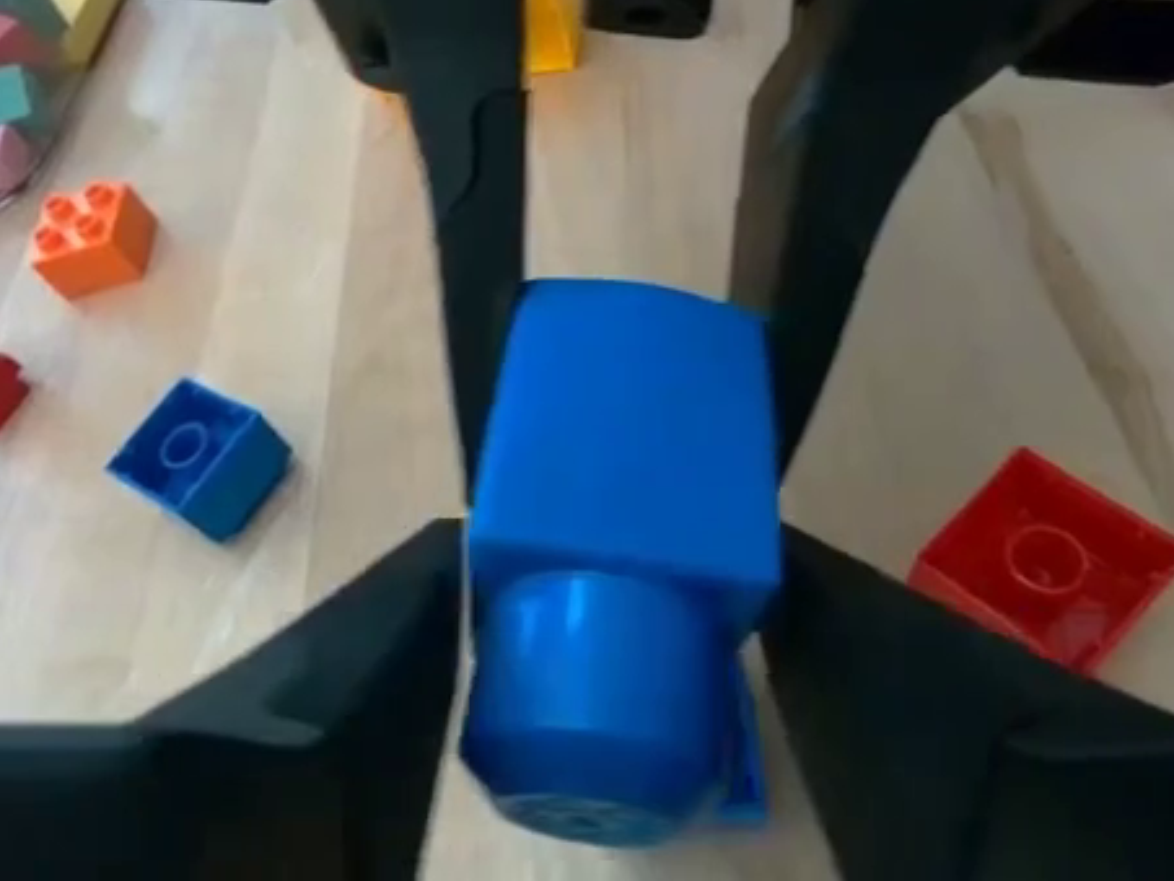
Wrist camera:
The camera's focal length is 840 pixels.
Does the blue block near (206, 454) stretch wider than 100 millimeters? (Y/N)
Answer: N
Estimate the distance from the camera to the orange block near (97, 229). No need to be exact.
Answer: 281 millimeters
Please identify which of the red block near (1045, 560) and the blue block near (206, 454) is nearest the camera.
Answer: the red block
